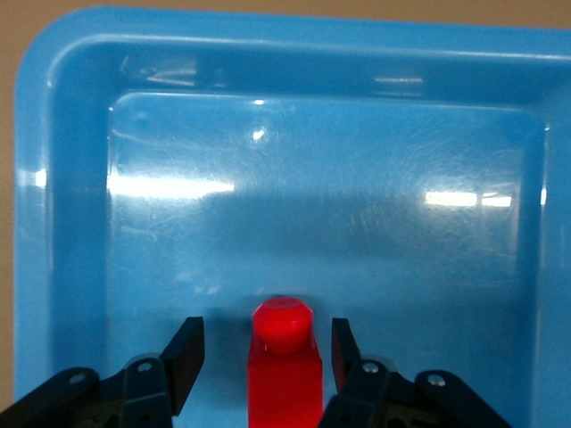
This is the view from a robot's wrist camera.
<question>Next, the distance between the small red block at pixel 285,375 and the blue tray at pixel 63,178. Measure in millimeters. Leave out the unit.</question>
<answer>121</answer>
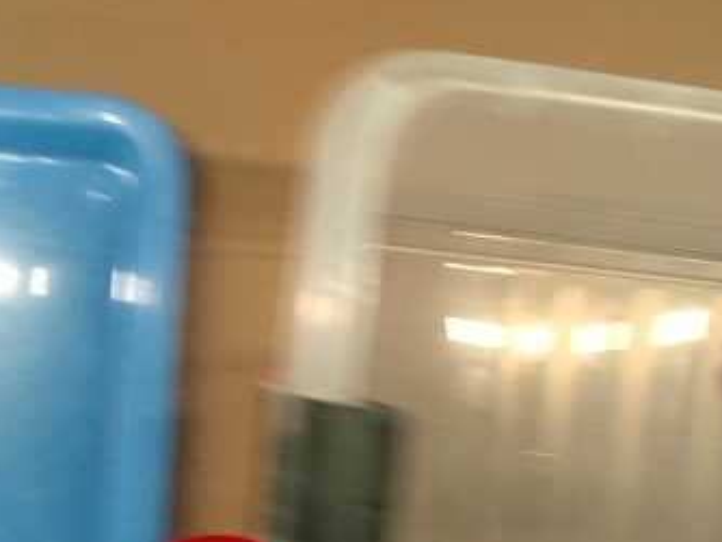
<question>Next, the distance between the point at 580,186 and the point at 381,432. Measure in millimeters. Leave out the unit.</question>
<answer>149</answer>
